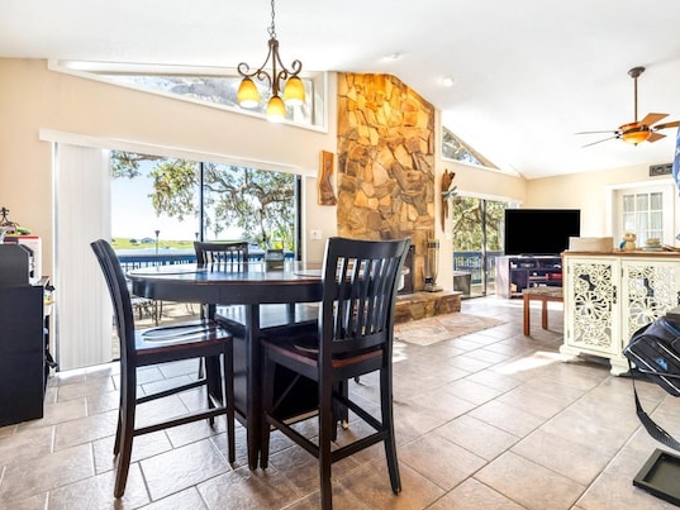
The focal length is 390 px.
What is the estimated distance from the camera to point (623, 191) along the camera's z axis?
713cm

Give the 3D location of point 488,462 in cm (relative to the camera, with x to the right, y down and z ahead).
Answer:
(68, 96, 186)

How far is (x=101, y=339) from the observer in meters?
3.22

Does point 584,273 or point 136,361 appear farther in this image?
point 584,273

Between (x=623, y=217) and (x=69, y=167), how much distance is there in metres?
8.30

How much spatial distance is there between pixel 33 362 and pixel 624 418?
3.41m

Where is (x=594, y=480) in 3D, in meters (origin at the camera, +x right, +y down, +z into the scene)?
(1.09, 0.97, 1.74)

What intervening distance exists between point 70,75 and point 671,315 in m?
4.19

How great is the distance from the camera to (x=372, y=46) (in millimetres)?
4086

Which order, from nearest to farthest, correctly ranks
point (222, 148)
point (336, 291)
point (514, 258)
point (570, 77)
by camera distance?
point (336, 291) → point (222, 148) → point (570, 77) → point (514, 258)

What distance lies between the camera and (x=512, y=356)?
356cm

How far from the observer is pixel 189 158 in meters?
3.73

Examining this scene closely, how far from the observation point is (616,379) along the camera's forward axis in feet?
9.83

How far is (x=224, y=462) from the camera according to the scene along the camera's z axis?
1.81 meters

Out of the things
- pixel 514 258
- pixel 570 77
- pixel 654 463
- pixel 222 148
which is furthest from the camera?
pixel 514 258

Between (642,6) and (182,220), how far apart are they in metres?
4.68

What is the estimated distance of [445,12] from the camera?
3.53 meters

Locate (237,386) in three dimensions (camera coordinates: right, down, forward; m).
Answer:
(-0.54, 0.69, 2.04)

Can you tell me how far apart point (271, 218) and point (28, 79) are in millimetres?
2536

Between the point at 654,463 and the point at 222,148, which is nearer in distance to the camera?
the point at 654,463

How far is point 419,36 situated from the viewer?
4007 mm

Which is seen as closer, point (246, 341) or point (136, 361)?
point (136, 361)

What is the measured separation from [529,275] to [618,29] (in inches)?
163
